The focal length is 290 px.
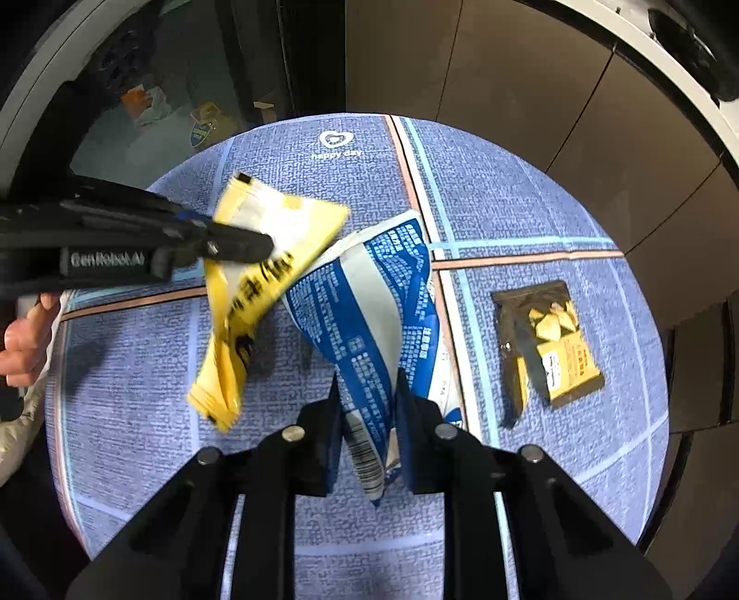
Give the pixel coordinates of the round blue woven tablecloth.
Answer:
(545,194)

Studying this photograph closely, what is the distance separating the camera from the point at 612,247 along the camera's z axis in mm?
183

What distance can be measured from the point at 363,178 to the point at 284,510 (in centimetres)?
20.0

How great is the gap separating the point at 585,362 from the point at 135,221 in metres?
0.221

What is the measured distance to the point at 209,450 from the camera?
0.065 meters

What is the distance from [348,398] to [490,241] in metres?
0.138

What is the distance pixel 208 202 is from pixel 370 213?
0.410 ft

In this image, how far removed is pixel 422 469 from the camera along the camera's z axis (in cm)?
6.9

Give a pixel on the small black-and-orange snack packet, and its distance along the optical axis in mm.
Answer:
[554,346], 134 mm

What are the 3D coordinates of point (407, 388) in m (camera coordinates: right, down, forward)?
(0.013, 0.030, 0.102)

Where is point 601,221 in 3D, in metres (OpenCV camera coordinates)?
(0.571, -0.213, 0.515)

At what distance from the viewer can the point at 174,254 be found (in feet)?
0.315

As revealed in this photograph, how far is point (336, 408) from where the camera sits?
9.6 cm

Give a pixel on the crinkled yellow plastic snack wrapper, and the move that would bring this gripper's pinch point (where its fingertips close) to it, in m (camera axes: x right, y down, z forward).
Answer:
(268,277), offset (-0.054, -0.051, 0.008)

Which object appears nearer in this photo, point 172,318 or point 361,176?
point 172,318

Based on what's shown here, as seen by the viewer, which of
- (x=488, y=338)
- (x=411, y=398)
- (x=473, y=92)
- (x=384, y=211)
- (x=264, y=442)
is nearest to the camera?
(x=264, y=442)

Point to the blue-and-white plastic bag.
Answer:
(370, 323)

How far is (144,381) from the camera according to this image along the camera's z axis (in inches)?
5.12

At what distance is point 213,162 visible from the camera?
0.639ft

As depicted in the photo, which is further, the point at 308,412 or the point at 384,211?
the point at 384,211

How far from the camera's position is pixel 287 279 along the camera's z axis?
0.454ft
